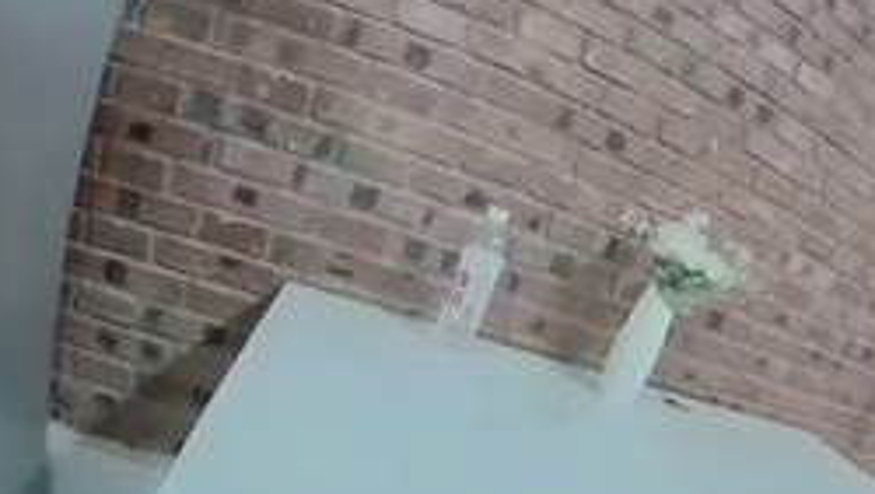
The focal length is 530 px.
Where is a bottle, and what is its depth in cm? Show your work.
Pixel: (477, 278)
Opposite edges: (453, 337), (503, 210)
Span in the image = √((503 - 453)² + (337 - 210)²) = 136 px
Actual span ≈ 19.7 cm
Distance from the camera = focal length · actual span / span in the image = 530 · 19.7 / 136 = 76.8 cm
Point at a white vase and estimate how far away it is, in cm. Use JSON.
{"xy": [642, 341], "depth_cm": 81.3}
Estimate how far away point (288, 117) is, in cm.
73.4
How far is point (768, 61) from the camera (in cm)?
86.4
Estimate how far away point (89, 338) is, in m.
0.763
